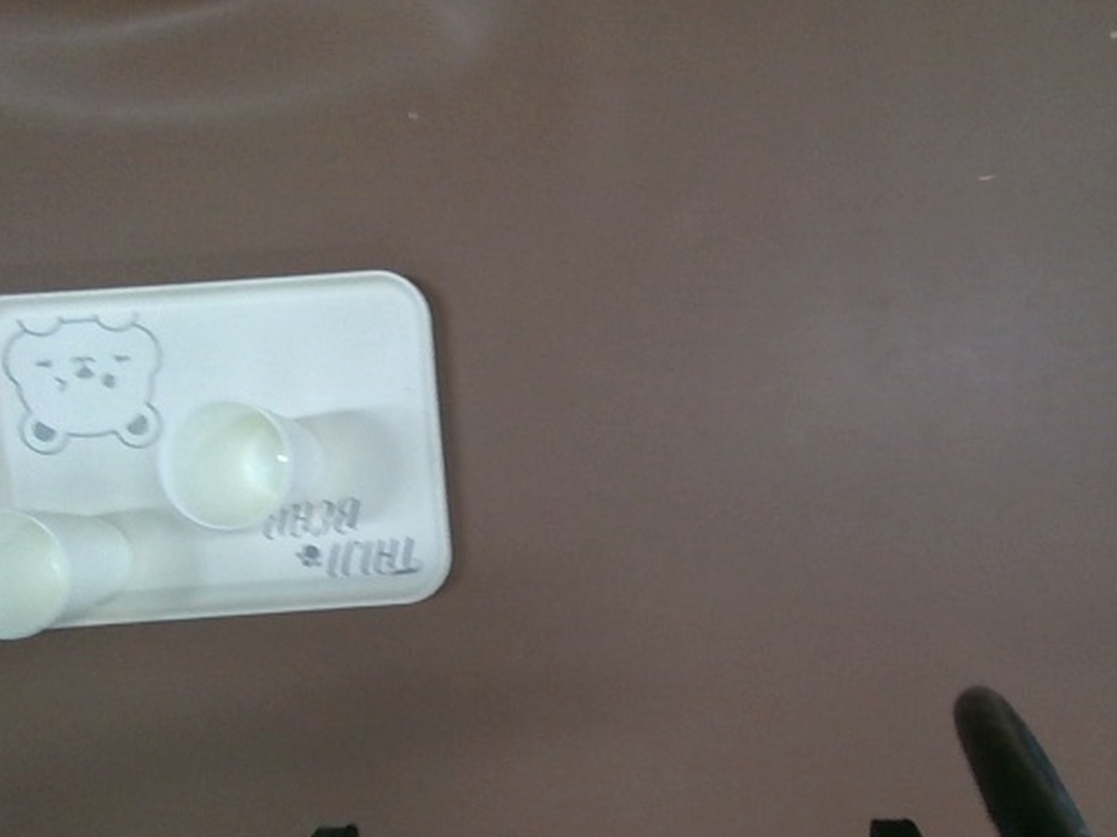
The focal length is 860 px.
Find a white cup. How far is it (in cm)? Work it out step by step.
Pixel: (32, 571)
Opposite edges: (43, 513), (43, 629)
Size in the image = 629 - 513 = 116 px
Actual size: about 6.9 cm
Distance from the camera = focal length * actual size / size in the image = 860 * 6.9 / 116 = 51.2 cm
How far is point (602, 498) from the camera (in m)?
0.584
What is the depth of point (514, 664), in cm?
59.2
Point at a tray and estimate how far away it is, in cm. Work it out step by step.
Pixel: (81, 378)
Opposite edges: (193, 285), (216, 613)
Size in the image = sqrt((216 - 193)^2 + (613 - 285)^2) = 329 px
Actual size: about 22.1 cm
Distance from the camera = focal length * actual size / size in the image = 860 * 22.1 / 329 = 57.8 cm
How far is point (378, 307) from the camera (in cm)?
57.0
